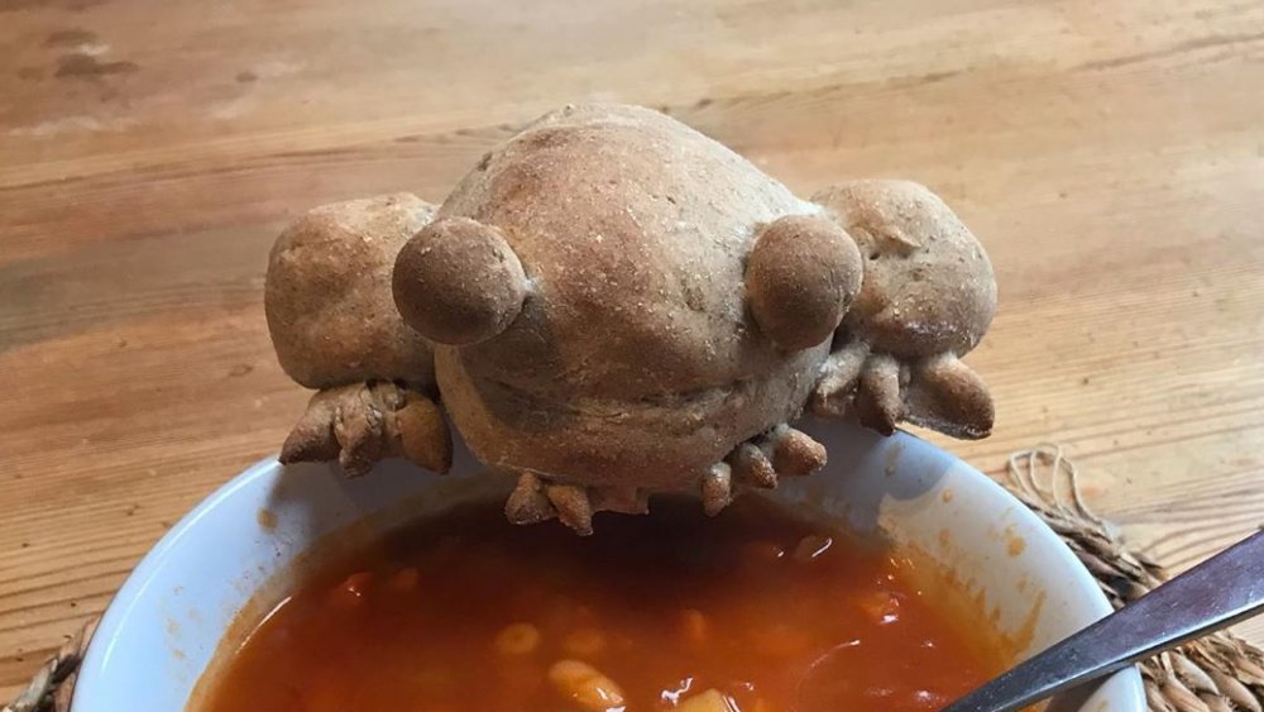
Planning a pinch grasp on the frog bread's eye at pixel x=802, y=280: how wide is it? 1.9 centimeters
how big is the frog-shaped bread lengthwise 12.3 centimeters
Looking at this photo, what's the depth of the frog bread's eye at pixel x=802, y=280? 31.8 centimeters
